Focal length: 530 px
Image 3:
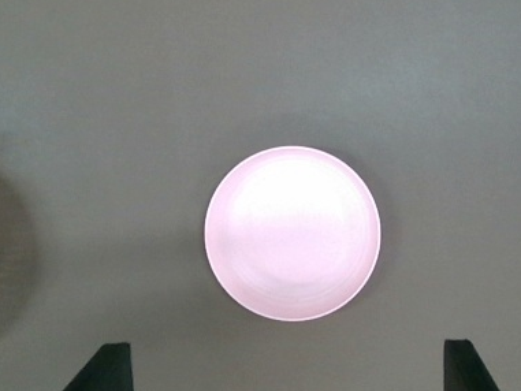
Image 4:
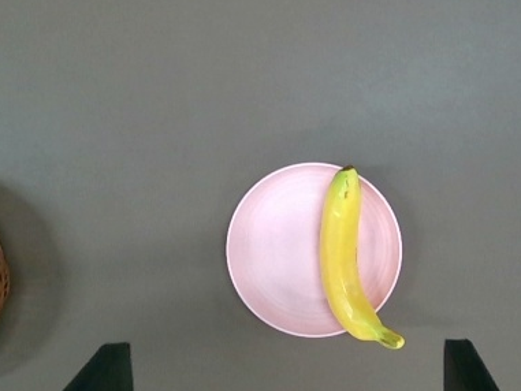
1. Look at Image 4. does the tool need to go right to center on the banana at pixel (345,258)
Yes.
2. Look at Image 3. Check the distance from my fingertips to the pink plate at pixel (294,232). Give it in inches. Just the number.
17.6
